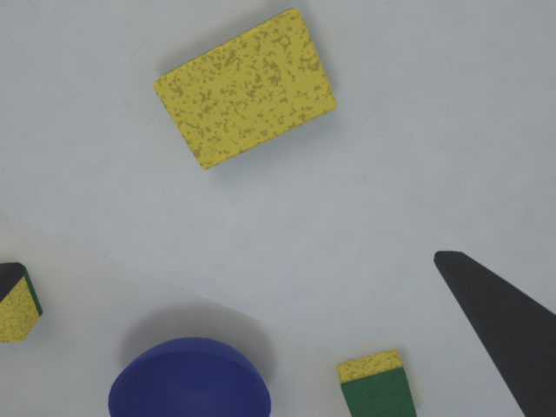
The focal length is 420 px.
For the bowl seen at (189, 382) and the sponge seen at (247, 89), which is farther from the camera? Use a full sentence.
Of the two, the bowl seen at (189, 382) and the sponge seen at (247, 89), the farther is the bowl.
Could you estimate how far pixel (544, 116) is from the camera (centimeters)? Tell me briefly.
The z-distance from the camera to pixel (544, 116) is 33.4 cm.
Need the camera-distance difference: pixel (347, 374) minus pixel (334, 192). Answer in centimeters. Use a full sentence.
The additional distance from the camera to pixel (347, 374), beyond pixel (334, 192), is 7.3 cm.
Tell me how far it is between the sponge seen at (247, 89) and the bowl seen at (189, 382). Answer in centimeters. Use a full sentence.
Measured point to point, the sponge seen at (247, 89) and the bowl seen at (189, 382) are 31.4 cm apart.
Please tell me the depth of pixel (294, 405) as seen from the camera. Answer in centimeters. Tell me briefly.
Measured from the camera, pixel (294, 405) is 47.0 cm away.
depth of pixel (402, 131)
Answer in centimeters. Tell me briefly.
The distance from the camera to pixel (402, 131) is 33.3 cm.
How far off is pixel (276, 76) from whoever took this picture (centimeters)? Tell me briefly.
The picture puts pixel (276, 76) at a depth of 28.3 cm.
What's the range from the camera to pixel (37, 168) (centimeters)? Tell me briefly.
The depth of pixel (37, 168) is 33.1 cm.
